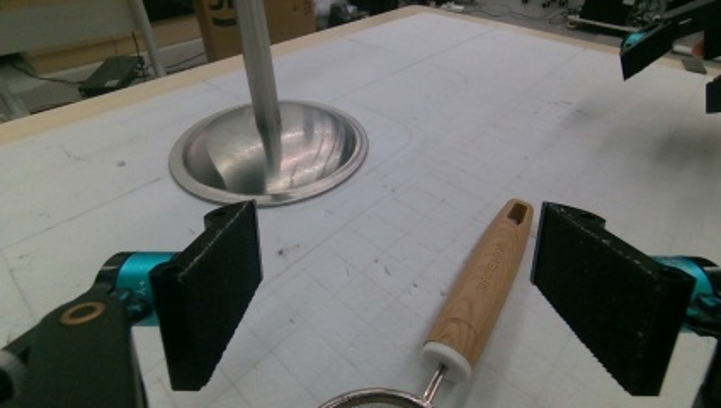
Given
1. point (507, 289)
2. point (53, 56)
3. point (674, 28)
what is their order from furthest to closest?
point (53, 56), point (674, 28), point (507, 289)

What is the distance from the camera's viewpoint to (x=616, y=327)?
73 millimetres

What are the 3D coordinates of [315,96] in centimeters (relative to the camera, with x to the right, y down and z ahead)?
(-4.2, -10.4, 35.7)

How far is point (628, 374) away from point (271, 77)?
0.243 metres

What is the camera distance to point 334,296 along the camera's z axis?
7.11 inches

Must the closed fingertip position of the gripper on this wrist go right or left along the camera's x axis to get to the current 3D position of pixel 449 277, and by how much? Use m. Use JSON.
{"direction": "right", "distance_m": 0.037}

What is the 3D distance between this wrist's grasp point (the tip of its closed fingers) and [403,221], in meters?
0.114

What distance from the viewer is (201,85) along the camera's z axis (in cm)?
37.3

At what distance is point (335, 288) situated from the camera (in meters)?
0.185

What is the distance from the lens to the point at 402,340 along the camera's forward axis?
0.163 meters

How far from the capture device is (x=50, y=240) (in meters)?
0.207

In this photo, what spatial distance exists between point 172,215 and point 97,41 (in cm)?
241.6

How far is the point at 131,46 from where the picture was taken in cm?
213.3

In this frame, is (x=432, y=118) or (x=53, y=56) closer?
(x=432, y=118)

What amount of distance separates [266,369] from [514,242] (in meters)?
0.134

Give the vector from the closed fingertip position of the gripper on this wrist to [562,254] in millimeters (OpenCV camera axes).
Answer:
(39, 6, -22)

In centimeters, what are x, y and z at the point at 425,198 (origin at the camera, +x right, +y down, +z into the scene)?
(4.4, -0.3, 24.4)

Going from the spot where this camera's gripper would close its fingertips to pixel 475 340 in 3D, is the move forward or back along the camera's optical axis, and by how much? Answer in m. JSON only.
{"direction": "forward", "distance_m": 0.033}

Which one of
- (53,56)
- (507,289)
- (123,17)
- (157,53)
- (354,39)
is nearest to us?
(507,289)

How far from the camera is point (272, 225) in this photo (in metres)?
0.219

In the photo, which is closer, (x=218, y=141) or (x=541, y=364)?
(x=541, y=364)

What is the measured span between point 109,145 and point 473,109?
1.016ft

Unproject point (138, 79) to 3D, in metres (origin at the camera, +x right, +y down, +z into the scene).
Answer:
(-1.126, -0.635, 1.867)

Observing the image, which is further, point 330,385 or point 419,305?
point 419,305

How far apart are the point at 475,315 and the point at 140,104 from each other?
34.3cm

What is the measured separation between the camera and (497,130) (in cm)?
31.5

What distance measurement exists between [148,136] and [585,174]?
0.340 meters
